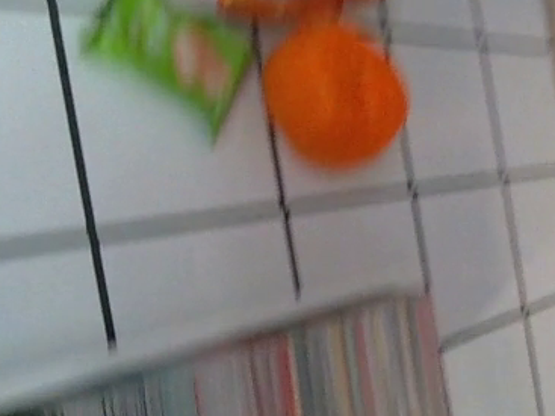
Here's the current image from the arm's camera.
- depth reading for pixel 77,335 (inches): 9.6
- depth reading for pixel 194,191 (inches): 11.2
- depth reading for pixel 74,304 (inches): 9.7
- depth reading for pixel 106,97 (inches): 10.5
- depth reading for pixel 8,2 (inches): 9.8
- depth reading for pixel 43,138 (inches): 9.8
